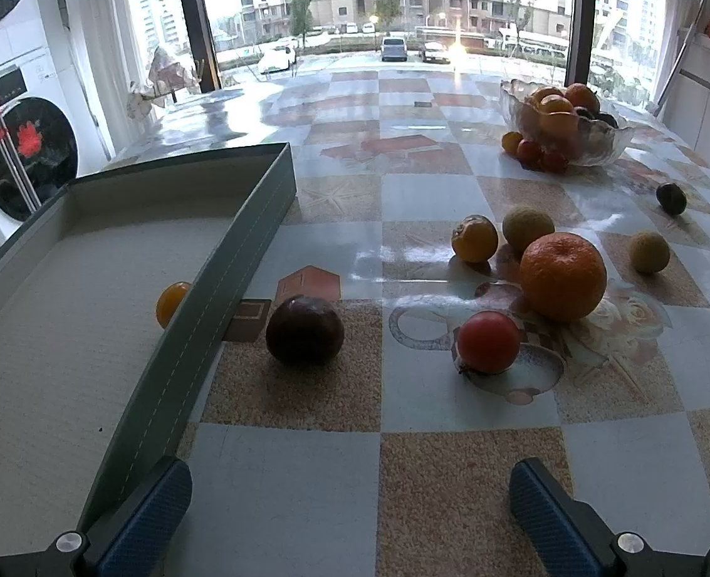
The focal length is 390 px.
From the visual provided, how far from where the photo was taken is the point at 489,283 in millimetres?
175

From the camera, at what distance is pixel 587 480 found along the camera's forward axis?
0.101 m

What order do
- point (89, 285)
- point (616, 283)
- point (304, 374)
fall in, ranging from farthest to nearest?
point (89, 285), point (616, 283), point (304, 374)

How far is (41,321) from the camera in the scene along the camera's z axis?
17.7 cm

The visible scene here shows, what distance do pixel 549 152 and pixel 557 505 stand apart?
0.892 ft

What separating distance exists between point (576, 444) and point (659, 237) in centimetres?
13.9

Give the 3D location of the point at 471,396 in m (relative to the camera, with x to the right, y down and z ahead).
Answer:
(0.043, 0.038, 0.132)

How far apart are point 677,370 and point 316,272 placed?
0.181 metres

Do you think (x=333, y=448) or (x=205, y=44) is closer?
(x=333, y=448)

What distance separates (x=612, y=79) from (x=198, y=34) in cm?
215.0

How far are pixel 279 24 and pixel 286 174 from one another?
8.952ft

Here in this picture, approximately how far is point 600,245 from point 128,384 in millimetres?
258

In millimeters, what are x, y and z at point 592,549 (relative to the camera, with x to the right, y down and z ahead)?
(50, 51, 55)

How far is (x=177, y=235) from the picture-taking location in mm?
224

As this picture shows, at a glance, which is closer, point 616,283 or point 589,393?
point 589,393

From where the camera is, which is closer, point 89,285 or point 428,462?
point 428,462

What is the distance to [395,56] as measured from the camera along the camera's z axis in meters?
2.257

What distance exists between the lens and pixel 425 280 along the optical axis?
0.179 metres

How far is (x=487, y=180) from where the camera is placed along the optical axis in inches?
10.03

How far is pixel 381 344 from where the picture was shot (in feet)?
0.499

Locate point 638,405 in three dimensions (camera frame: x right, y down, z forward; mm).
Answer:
(115, 42, 120)

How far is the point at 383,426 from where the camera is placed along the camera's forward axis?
12.5 cm

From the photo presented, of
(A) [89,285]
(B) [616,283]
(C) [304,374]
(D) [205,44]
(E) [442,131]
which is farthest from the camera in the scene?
(D) [205,44]
